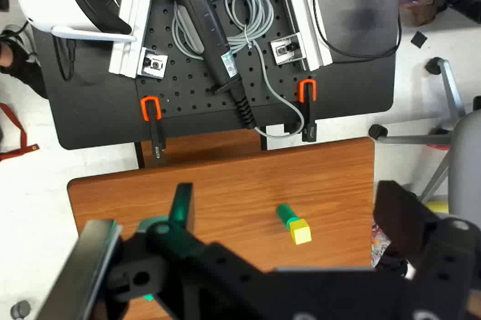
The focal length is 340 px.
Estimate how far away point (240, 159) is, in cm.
64.5
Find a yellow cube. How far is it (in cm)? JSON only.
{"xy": [299, 228], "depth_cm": 61.1}
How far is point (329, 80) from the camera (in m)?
0.615
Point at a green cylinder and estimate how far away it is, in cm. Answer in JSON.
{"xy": [285, 213], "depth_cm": 65.8}
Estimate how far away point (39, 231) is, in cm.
141.9
